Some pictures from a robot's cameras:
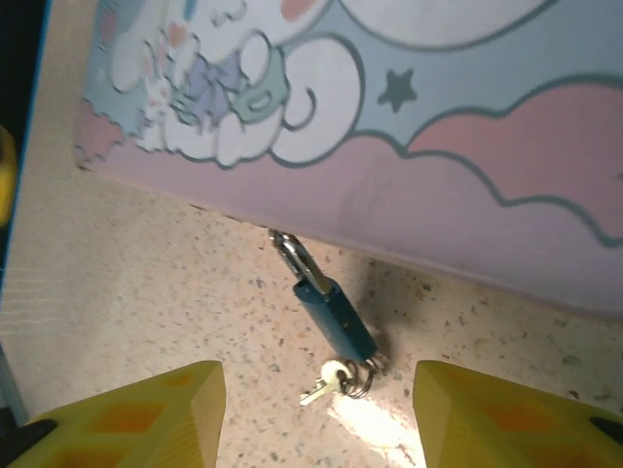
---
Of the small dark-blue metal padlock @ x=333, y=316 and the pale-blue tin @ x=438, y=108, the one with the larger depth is the small dark-blue metal padlock.
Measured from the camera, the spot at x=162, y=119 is 93 mm away.
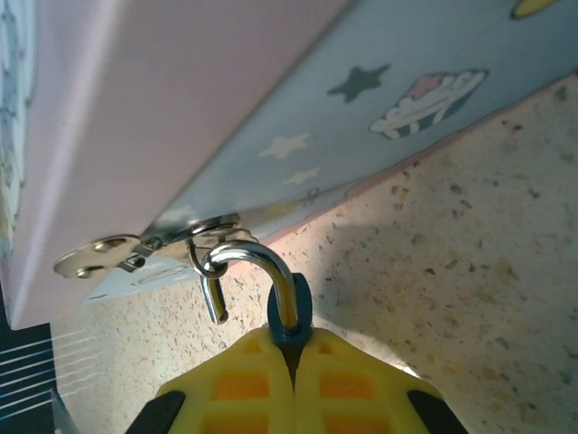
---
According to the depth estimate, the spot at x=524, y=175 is 68 mm from the camera.
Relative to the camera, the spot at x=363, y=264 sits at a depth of 99 mm.
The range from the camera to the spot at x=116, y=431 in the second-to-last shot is 64 mm.
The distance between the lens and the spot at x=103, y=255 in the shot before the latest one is 304 mm.
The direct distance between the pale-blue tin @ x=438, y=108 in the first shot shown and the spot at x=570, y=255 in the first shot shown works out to 22 mm.
